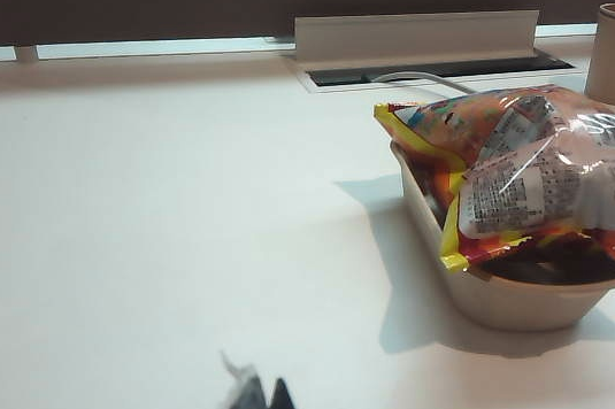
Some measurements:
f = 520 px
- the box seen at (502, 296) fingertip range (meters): 0.207
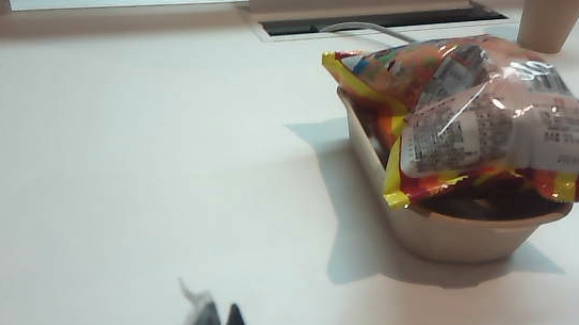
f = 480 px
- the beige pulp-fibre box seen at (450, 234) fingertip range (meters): 0.211
